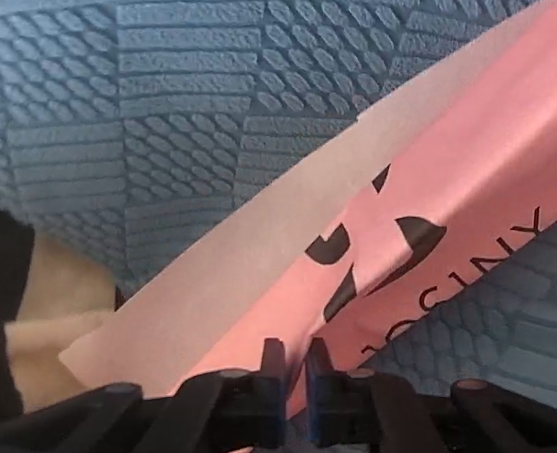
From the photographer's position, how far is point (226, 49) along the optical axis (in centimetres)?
22.7

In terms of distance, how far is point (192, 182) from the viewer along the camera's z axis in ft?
0.95

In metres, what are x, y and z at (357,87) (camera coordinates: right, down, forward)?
(0.038, -0.067, 0.239)

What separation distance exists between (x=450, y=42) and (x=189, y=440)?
0.662 ft

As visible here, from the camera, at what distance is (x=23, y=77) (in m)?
0.23

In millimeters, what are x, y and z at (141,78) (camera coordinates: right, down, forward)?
(-67, -71, 236)

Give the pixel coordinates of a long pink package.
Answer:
(523,95)

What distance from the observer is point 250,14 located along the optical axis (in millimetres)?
212

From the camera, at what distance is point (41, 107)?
0.24 meters

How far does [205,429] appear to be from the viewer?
7.5 cm

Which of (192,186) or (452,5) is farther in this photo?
(192,186)

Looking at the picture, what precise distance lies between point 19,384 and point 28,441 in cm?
23.2

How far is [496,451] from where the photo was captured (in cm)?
6.5

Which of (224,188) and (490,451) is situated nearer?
(490,451)

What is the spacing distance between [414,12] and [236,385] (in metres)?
0.18

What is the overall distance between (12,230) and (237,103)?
6.70 inches

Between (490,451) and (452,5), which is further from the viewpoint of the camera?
(452,5)

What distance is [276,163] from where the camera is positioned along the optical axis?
0.28 m
